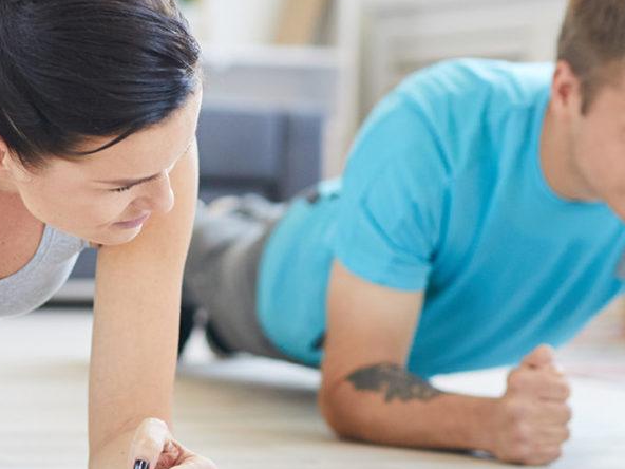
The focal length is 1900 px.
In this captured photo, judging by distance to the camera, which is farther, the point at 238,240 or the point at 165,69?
the point at 238,240

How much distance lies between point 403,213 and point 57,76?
2.43ft

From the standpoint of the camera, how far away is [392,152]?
190cm

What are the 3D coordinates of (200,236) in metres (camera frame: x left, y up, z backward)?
(0.15, 0.00, -2.58)

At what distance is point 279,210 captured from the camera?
101 inches

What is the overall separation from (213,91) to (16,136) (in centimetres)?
379

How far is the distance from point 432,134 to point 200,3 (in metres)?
3.32

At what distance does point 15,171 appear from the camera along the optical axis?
49.7 inches

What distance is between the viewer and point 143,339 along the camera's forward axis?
1416 millimetres

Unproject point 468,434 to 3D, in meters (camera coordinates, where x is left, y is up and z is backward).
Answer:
(-0.14, -0.19, -1.77)

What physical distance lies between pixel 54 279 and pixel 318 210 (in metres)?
0.55

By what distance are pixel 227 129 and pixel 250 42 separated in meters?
1.64

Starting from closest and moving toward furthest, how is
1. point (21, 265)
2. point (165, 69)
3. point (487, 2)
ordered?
1. point (165, 69)
2. point (21, 265)
3. point (487, 2)

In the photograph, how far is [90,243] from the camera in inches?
57.2

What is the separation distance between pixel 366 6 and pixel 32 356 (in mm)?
2731

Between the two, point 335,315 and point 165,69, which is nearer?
point 165,69

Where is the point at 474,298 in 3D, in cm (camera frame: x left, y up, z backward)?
(-18, -7, -208)

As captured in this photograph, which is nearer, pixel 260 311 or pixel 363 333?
pixel 363 333

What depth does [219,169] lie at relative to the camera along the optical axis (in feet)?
12.4

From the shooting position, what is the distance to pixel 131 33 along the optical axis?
1.19m

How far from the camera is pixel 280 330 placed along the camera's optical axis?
2.30m

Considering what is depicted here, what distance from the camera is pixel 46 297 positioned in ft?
5.83

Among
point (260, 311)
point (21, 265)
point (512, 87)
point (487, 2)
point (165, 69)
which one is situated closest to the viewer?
point (165, 69)
